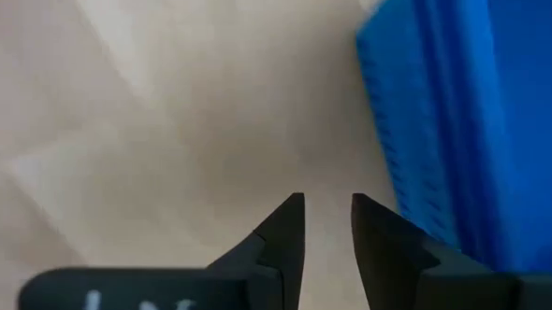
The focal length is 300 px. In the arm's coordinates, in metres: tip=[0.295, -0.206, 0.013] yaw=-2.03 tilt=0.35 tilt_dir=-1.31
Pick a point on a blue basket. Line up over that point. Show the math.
Blue basket: pixel (478, 69)
Where the gripper would land: (306, 200)
Gap right in the picture ≈ 0.016 m
Gap up in the picture ≈ 0.044 m
Picture right, in the arm's axes = (cos(yaw), sin(yaw)) = (cos(-2.03), sin(-2.03)) = (-0.443, -0.896)
Picture up, in the arm's axes = (-sin(yaw), cos(yaw)) = (0.896, -0.443)
Move = gap right × picture right + gap up × picture up = 0.016 × (-0.443, -0.896) + 0.044 × (0.896, -0.443) = (0.032, -0.034) m
Target = tip + move = (0.295, -0.206) + (0.032, -0.034) = (0.327, -0.240) m
Length of the move = √(0.032² + (-0.034)²) = 0.047 m
Lined up before moving (within 0.02 m)? 0.047 ≥ 0.02, so no
